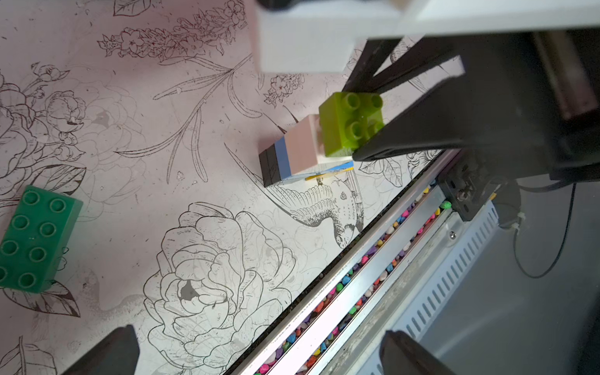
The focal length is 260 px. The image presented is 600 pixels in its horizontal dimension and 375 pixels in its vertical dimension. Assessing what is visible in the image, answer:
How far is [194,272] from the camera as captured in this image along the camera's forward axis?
0.212m

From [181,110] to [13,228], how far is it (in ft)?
0.480

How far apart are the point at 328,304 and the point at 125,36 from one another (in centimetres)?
30.3

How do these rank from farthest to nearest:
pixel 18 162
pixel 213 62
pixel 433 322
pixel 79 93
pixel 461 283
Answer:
pixel 461 283, pixel 433 322, pixel 213 62, pixel 79 93, pixel 18 162

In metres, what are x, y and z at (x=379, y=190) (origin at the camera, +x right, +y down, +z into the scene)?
(0.090, 0.003, 0.327)

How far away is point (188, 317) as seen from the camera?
205 millimetres

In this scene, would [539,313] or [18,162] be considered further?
[539,313]

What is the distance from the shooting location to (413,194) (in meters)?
0.350

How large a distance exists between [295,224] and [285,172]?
0.070 m

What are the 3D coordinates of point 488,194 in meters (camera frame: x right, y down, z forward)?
(0.254, 0.010, 0.403)

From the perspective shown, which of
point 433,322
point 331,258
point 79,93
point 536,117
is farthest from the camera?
point 433,322

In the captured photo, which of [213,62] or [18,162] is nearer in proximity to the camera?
[18,162]

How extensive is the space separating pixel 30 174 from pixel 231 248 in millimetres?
163

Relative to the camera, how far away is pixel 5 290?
0.150 metres

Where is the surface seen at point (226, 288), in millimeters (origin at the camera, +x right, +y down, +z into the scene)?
(-67, 85, 223)

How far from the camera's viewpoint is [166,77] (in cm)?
22.5

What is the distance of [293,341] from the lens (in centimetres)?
24.6

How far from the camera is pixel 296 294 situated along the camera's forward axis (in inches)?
10.03

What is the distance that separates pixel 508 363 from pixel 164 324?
0.437 m

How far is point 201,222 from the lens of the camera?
221mm

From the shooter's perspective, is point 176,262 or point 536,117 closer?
point 536,117

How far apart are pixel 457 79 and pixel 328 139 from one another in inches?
2.95

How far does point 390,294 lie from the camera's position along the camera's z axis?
304 millimetres
